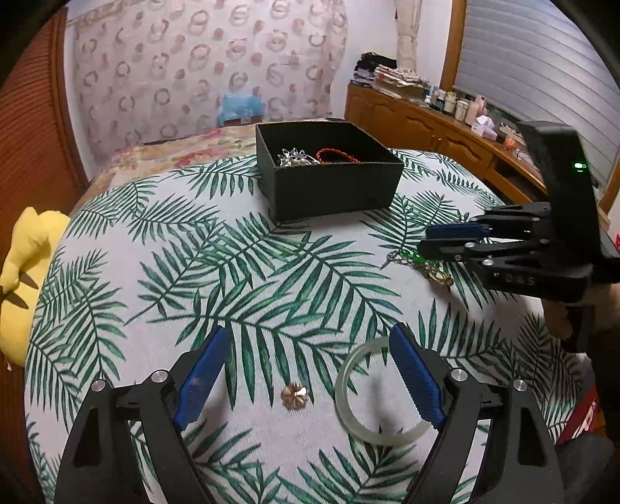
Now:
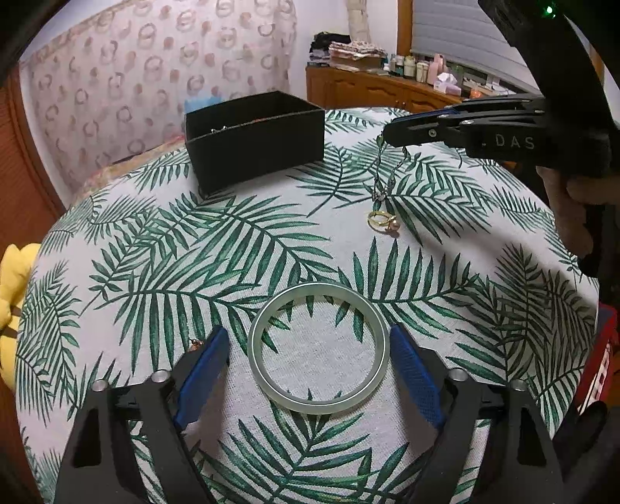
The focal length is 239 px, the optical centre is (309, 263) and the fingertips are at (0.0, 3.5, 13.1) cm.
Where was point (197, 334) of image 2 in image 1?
[281, 372]
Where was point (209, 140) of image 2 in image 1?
[298, 171]
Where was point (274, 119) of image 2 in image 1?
[362, 164]
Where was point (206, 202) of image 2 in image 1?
[280, 231]
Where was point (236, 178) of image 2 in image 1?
[311, 212]
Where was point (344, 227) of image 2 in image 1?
[411, 285]
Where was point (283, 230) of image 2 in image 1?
[360, 279]
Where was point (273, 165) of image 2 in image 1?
[347, 206]
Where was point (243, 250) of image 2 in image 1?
[324, 293]
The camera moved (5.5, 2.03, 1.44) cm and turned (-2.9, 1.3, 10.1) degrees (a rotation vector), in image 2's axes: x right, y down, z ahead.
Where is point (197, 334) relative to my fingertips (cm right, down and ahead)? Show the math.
In image 1: (281, 372)
Lens distortion: too large to triangulate
Depth by eye ≈ 12.1 cm
Right of the camera ≈ -6.4 cm
Down from the camera ≈ 4.0 cm
From the fingertips = (right, down, depth) - fingertips = (-6.4, 4.0, 12.1) - (0.0, 3.5, 13.1) = (-6.4, 0.5, -1.0) cm
If I closed now, would that point be between the fingertips? no
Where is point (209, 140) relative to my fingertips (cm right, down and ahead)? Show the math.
In image 1: (298, 171)
Lens distortion: too large to triangulate
Depth by eye ≈ 16.2 cm
Right of the camera ≈ -8.1 cm
Down from the camera ≈ -10.0 cm
From the fingertips = (right, down, depth) - fingertips = (-8.1, -10.0, 16.2) - (0.0, 3.5, 13.1) = (-8.1, -13.5, 3.1) cm
If I closed now, would that point be between the fingertips? no
